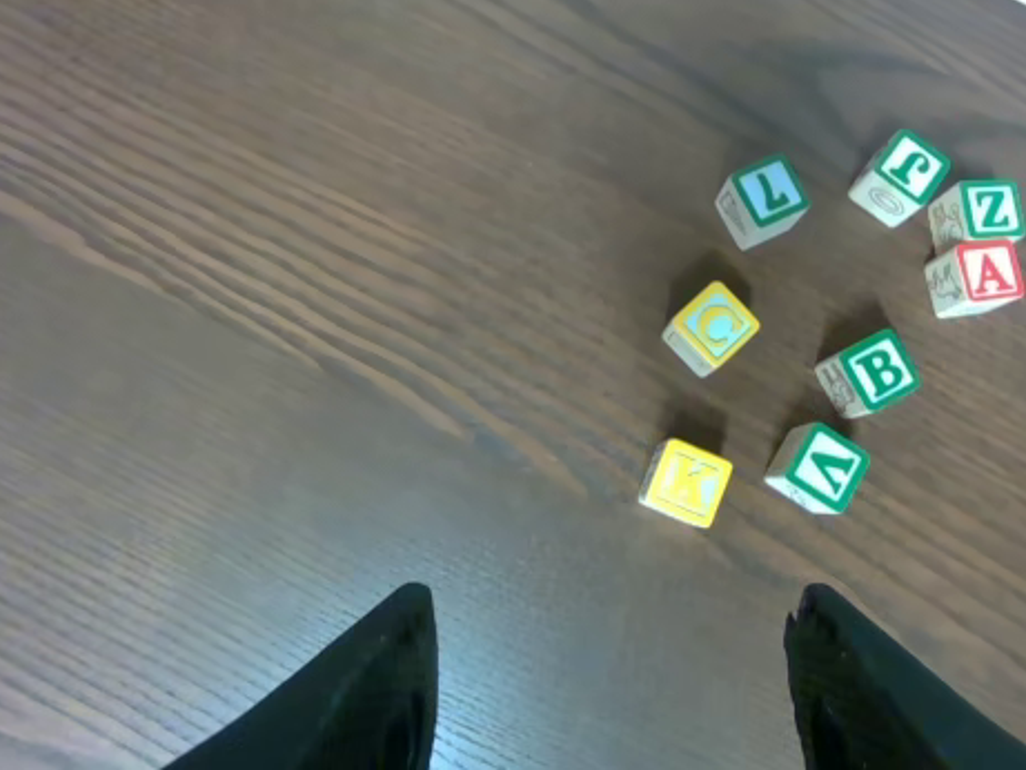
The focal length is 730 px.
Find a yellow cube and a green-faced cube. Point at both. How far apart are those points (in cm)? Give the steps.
Yellow cube: at (688, 472), depth ~ 30.9 cm
Green-faced cube: at (764, 203), depth ~ 33.4 cm
Difference across the image ~ 12.6 cm
Depth difference = 33.4 - 30.9 = 2.5 cm
Total distance = sqrt(difference across the image**2 + depth difference**2) = sqrt(12.6**2 + 2.5**2) = 12.8 cm
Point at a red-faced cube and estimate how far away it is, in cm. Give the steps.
Position in the image: (971, 277)
Edges: (966, 244), (983, 313)
Apparent size = sqrt((983 - 966)**2 + (313 - 244)**2) = 71 px
True size ~ 3.4 cm
Depth = focal length * true size / apparent size = 730 * 3.4 / 71 = 35.0 cm
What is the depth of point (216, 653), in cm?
30.7
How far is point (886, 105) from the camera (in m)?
0.38
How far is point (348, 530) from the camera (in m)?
0.32
